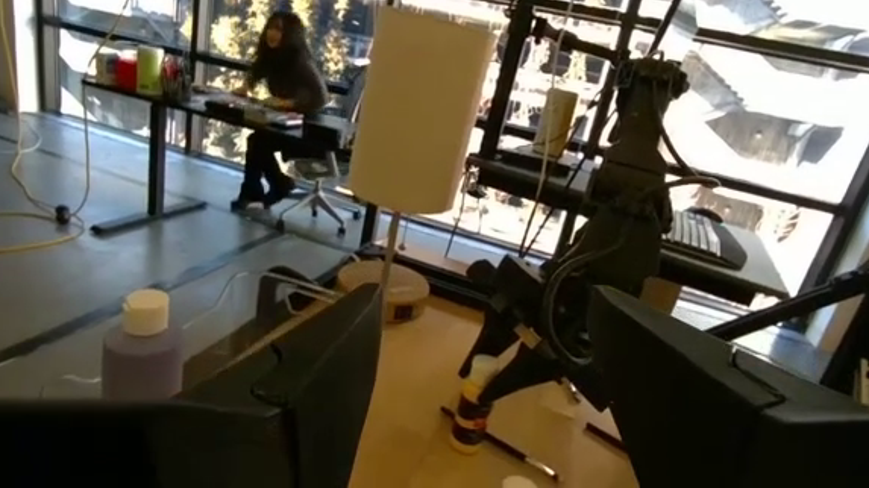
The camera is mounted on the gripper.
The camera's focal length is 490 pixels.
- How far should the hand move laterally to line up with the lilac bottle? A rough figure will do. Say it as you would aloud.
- twenty-one centimetres to the left
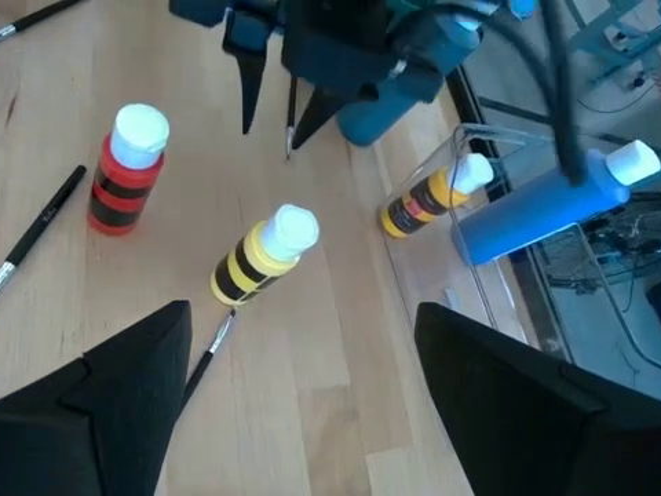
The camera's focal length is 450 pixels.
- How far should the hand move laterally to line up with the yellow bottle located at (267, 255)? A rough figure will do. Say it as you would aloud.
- one centimetre to the left
